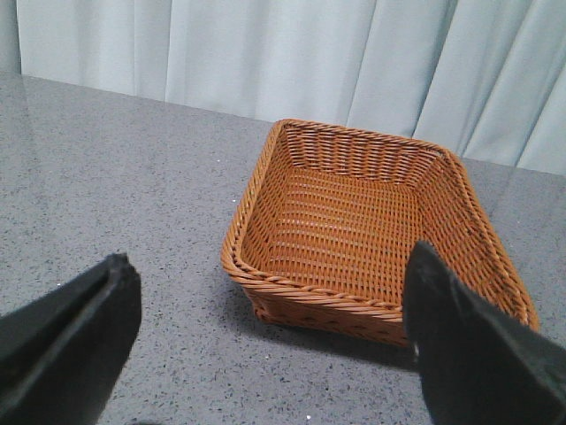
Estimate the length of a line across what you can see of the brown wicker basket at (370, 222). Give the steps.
Physical size ~ 24.6 cm
Opposite edges: (235, 212), (510, 260)
Apparent size = sqrt((510 - 235)**2 + (260 - 212)**2) = 279 px
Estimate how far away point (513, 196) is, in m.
0.66
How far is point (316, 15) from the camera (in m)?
0.66
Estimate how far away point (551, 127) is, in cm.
71.2
